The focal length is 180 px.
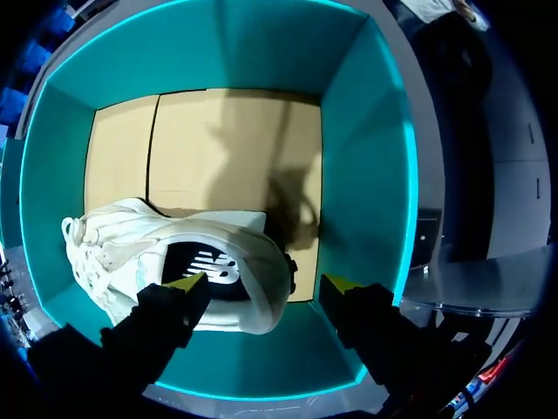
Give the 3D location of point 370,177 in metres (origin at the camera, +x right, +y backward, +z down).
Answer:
(0.069, -0.116, -0.021)

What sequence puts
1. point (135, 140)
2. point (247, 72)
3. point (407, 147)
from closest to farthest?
point (407, 147) < point (247, 72) < point (135, 140)

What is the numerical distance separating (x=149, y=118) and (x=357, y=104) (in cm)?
24.0

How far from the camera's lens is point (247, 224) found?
0.589 ft

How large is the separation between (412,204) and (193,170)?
0.206 m

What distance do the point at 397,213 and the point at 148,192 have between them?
0.809 feet

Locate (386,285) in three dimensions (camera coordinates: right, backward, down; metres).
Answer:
(0.070, -0.089, 0.047)

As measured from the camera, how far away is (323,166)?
20.4 cm

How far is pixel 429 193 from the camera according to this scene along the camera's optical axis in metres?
0.237

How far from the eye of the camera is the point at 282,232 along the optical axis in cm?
20.9

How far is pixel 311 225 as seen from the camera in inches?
8.35

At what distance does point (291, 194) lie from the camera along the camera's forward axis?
0.207 meters

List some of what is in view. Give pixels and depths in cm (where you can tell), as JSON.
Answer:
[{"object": "shoe", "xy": [132, 249]}, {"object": "insole", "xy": [208, 267], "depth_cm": 15.7}]

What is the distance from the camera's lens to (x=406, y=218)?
0.079 meters

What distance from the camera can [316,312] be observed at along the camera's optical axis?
190mm

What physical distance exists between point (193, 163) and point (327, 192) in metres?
0.153

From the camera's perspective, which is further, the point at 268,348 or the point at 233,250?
the point at 268,348

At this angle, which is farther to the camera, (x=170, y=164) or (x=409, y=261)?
(x=170, y=164)
